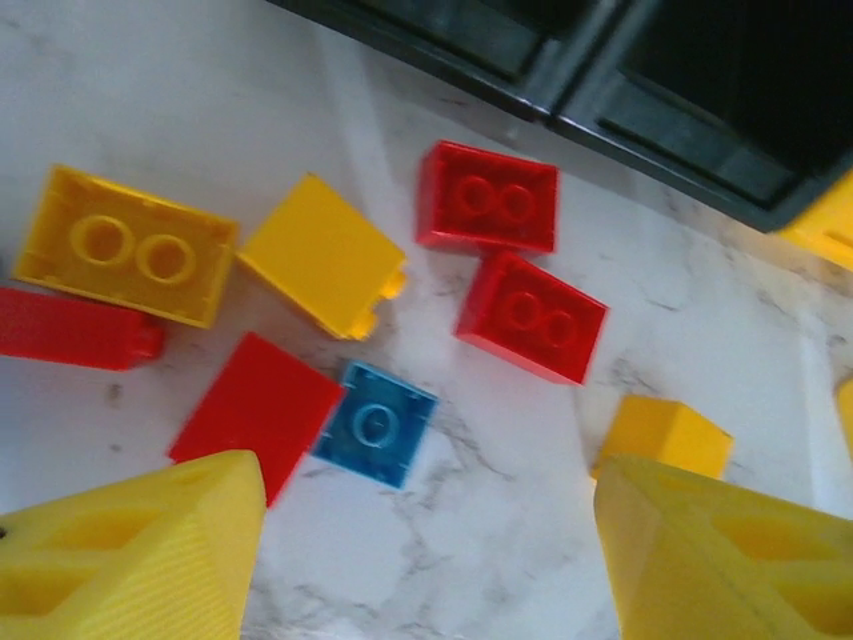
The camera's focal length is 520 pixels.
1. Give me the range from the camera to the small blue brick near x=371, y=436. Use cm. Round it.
Roughly 16 centimeters from the viewpoint.
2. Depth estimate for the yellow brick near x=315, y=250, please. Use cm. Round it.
About 15 centimeters.
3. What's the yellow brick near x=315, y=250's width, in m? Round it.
Somewhere near 0.04 meters.
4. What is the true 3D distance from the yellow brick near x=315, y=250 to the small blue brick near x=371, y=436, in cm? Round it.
About 6 centimeters.
